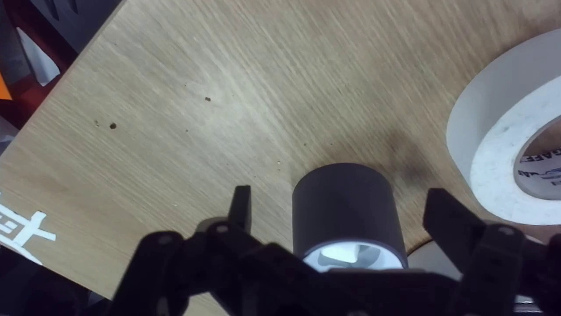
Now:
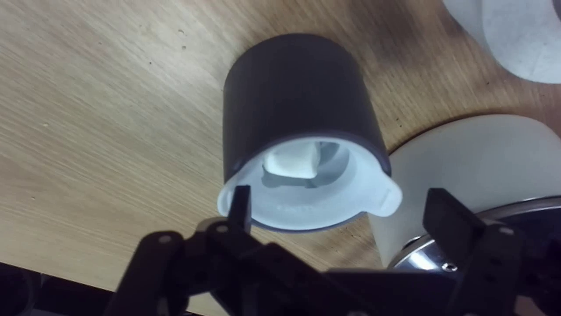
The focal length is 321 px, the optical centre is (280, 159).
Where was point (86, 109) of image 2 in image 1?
[203, 198]
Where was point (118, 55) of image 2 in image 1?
[236, 170]
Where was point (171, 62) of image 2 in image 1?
[267, 176]
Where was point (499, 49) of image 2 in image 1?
[484, 203]
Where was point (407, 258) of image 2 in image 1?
out of view
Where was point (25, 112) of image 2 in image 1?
[165, 196]
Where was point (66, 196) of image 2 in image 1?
hidden
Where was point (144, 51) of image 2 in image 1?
[253, 169]
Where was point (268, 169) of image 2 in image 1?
[327, 258]
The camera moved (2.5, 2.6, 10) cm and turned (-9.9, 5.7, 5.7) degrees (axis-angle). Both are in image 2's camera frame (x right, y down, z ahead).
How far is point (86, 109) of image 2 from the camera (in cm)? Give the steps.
In image 1: (203, 198)
Lens distortion: small
Corrected for the turn = (203, 198) rotated by (9.9, -5.7, -5.7) degrees = (171, 152)
Parallax in x = 171 - 86 = 85 px
Pixels from centre = 171 - 280 = -109 px
Depth = (focal length · move right - pixels from centre · move ahead) / parallax = (321 · 2.5 - (-109) · 10) / 85 = (802.5 - (-1090)) / 85 = 1892.5 / 85 = 22.3 cm
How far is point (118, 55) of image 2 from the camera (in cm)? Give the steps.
In image 1: (236, 170)
Lens distortion: small
Corrected for the turn = (236, 170) rotated by (9.9, -5.7, -5.7) degrees = (201, 120)
Parallax in x = 201 - 118 = 83 px
Pixels from centre = 201 - 280 = -79 px
Depth = (focal length · move right - pixels from centre · move ahead) / parallax = (321 · 2.5 - (-79) · 10) / 83 = (802.5 - (-790)) / 83 = 1592.5 / 83 = 19.2 cm
